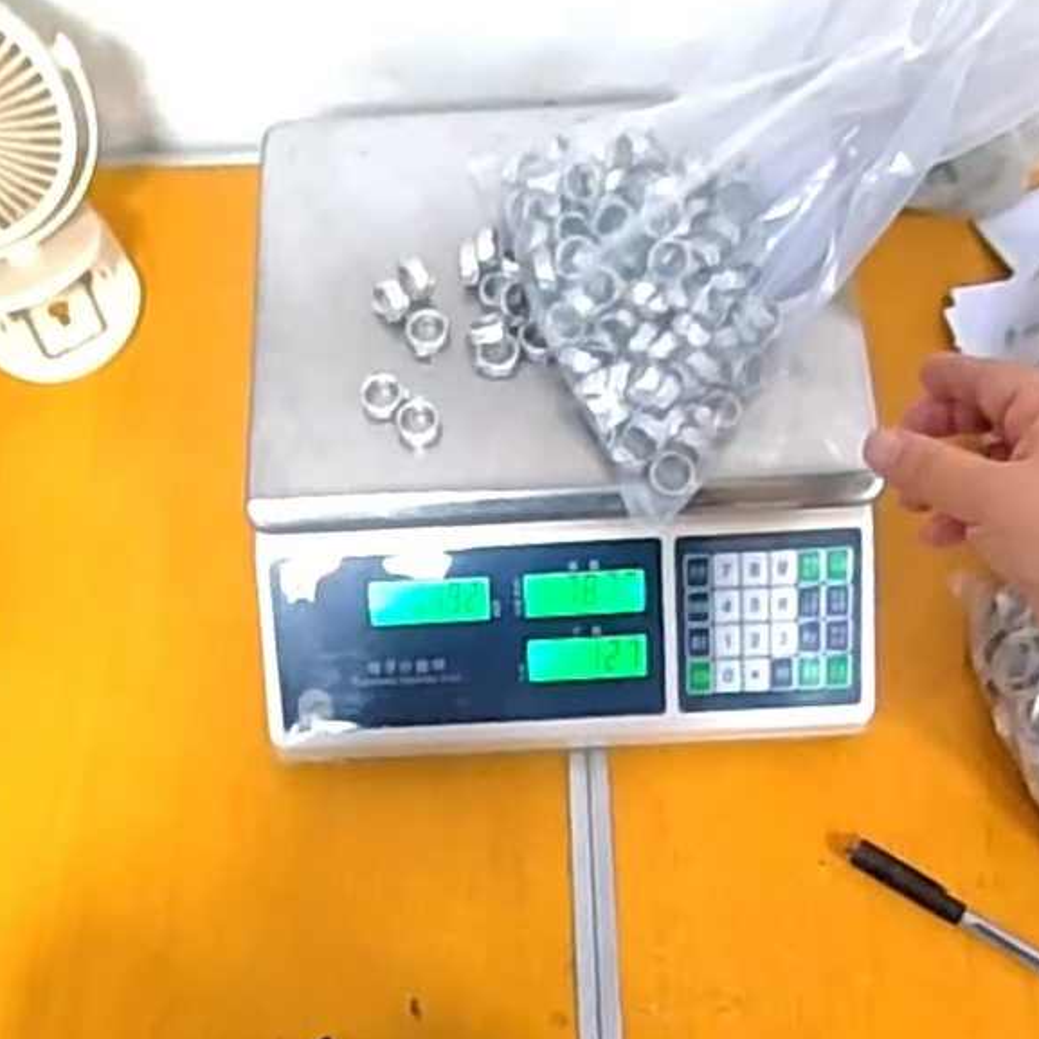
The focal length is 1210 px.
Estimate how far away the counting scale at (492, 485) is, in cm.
60.7
